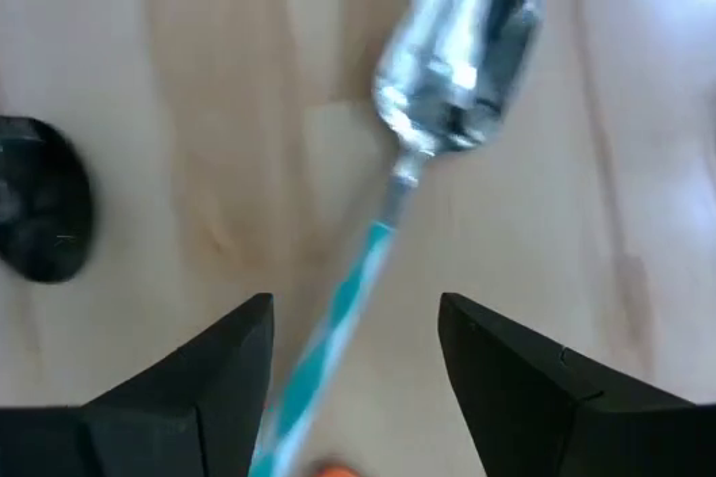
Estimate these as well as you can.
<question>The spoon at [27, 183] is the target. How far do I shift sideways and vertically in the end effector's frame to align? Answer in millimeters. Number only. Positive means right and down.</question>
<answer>[-89, -29]</answer>
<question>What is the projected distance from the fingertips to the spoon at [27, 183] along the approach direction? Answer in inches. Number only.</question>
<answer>0.7</answer>
